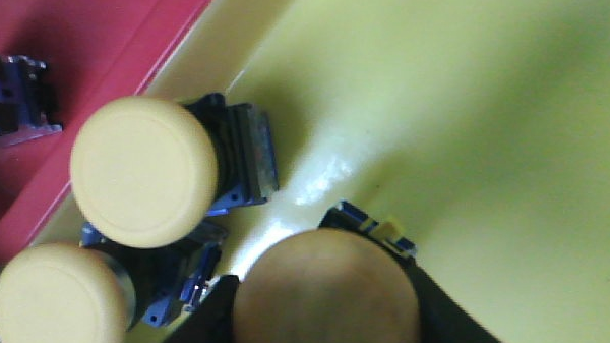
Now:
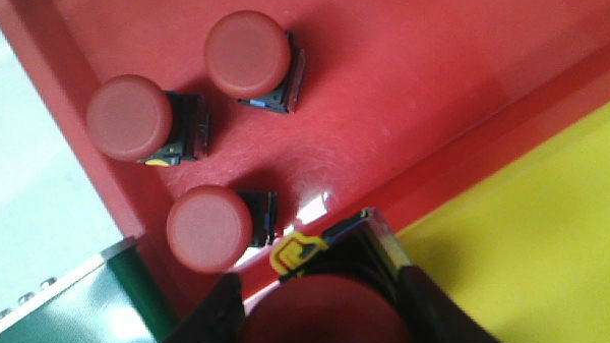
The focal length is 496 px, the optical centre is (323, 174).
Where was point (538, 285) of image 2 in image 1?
[433, 69]
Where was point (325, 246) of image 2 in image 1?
moved
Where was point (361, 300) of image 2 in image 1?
moved
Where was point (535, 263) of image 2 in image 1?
[419, 38]
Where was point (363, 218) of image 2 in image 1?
moved
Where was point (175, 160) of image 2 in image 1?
out of view
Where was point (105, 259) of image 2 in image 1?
out of view
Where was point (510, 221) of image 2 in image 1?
out of view
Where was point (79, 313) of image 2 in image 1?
out of view
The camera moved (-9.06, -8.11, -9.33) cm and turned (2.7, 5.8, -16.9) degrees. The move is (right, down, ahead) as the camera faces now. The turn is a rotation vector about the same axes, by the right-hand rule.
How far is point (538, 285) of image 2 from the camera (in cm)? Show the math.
Same point in image 1: (433, 69)
Lens distortion: small
Corrected for the turn = (433, 69) rotated by (-2.7, -5.8, 16.9) degrees = (403, 123)
Disparity in y = 123 − 285 = -162 px
Pixels from centre = 123 − 174 = -51 px
Depth = (focal length × move down − pixels from centre × move ahead) / disparity = (496 × (-8.11) − (-51) × (-9.33)) / (-162) = (-4022.56 − 475.83) / (-162) = -4498.39 / (-162) = 27.8 cm
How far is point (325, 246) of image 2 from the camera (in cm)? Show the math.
Same point in image 1: it moved, so can't triangulate
Depth ≈ 12.9 cm
